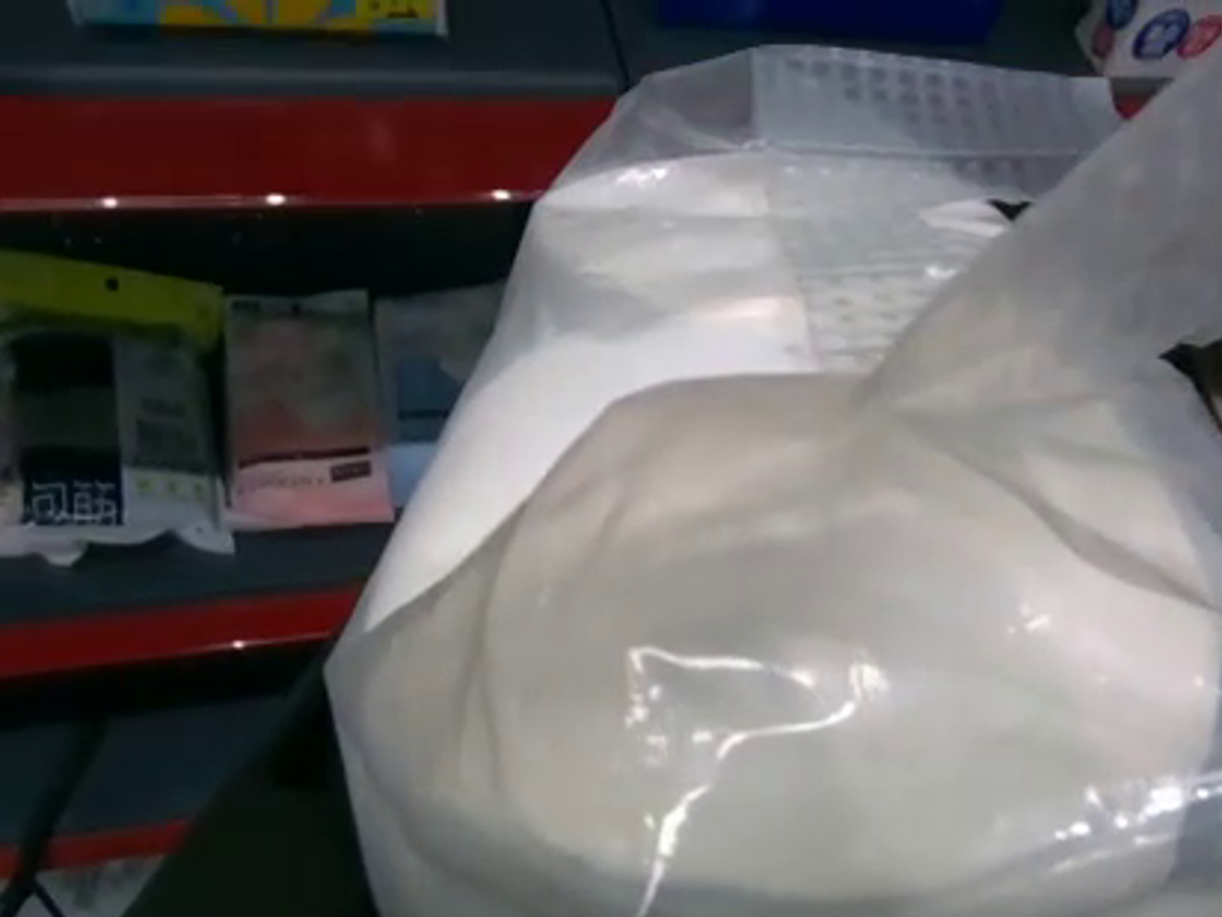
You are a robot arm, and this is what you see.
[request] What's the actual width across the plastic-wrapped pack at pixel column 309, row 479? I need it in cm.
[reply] 11.2 cm
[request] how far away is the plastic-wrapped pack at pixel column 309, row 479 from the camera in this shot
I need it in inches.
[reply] 27.6 in
